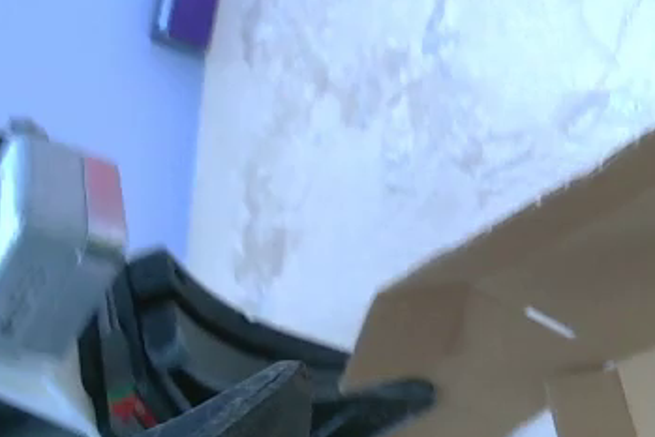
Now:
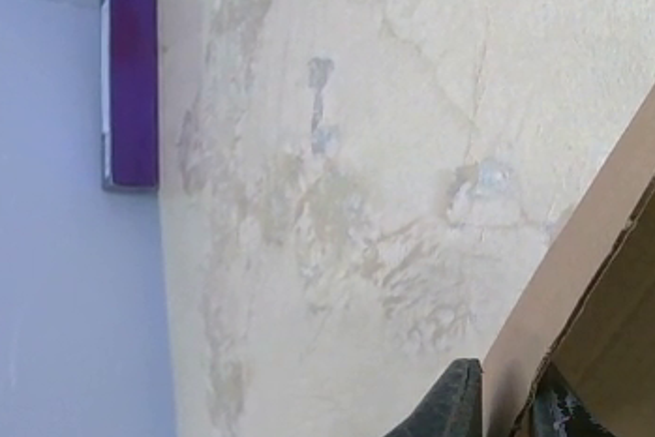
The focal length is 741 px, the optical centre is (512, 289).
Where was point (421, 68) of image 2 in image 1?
[567, 0]
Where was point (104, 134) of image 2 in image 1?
out of view
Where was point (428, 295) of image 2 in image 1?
[531, 194]
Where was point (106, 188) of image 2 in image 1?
[154, 38]
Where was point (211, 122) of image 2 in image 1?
[295, 1]
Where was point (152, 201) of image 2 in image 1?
[198, 63]
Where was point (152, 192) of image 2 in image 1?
[201, 54]
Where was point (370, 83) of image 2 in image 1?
[506, 2]
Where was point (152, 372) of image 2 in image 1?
[165, 226]
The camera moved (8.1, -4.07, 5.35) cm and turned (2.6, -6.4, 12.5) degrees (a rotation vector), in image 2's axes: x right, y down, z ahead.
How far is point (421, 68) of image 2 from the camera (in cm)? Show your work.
Same point in image 1: (567, 0)
Lens distortion: small
Without the rotation = (567, 0) rotated by (-2.6, 6.4, -12.5) degrees = (589, 21)
Disparity in x = 589 - 421 = 168 px
Pixels from centre = 589 - 512 = 77 px
Depth = (focal length · move right - pixels from centre · move ahead) / disparity = (741 · 8.1 - 77 · 5.35) / 168 = (6002.1 - 411.95) / 168 = 5590.15 / 168 = 33.3 cm
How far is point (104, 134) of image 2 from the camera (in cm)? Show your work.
Same point in image 1: out of view, so can't triangulate
Depth by eye ≈ 67.0 cm
